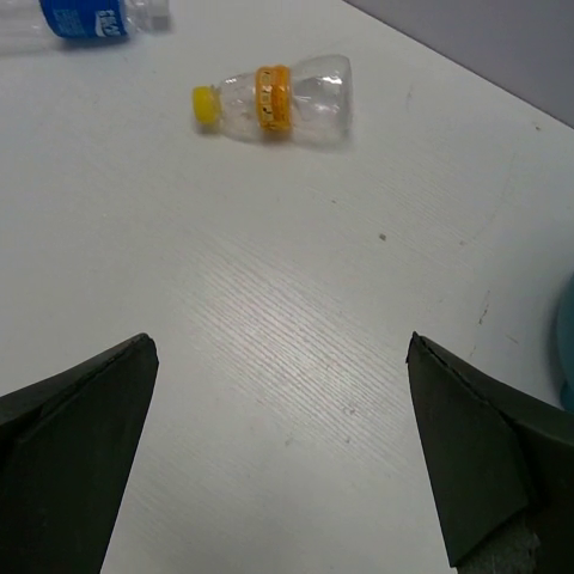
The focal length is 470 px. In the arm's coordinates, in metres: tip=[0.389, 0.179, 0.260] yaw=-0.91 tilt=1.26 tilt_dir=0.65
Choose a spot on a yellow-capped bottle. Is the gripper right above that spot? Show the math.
Yellow-capped bottle: at (278, 98)
Spot straight below the gripper: (282, 423)
Error right in the image ≈ -0.009 m
Error up in the image ≈ 0.268 m
Image right, in the arm's axes = (cos(yaw), sin(yaw)) = (cos(-0.91), sin(-0.91)) = (0.614, -0.790)
Image up, in the arm's axes = (-sin(yaw), cos(yaw)) = (0.790, 0.614)
Move = error right × image right + error up × image up = -0.009 × (0.614, -0.790) + 0.268 × (0.790, 0.614) = (0.206, 0.172) m
New position = tip + move = (0.389, 0.179) + (0.206, 0.172) = (0.595, 0.351) m
Length of the move = √(0.206² + 0.172²) = 0.268 m
Lined up (within 0.02 m)? 0.268 ≥ 0.02, so no
